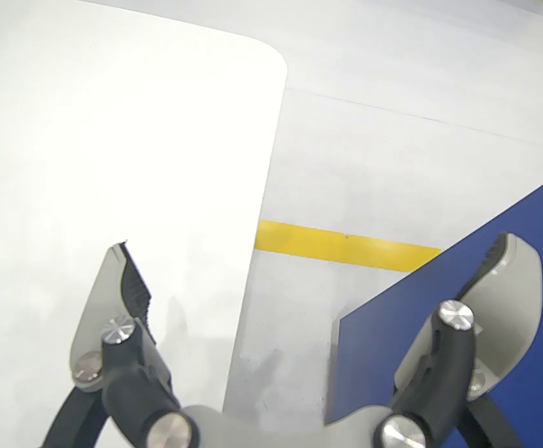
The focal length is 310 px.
pixel 255,375 depth estimate:
78.6 centimeters
pixel 348,169 depth estimate:
108.7 centimeters
pixel 446,347 depth estimate:
7.2 centimeters
pixel 156,139 depth estimate:
27.0 centimeters
pixel 15,380 depth estimate:
17.6 centimeters
pixel 461,184 depth estimate:
111.1 centimeters
pixel 326,311 camera range:
87.6 centimeters
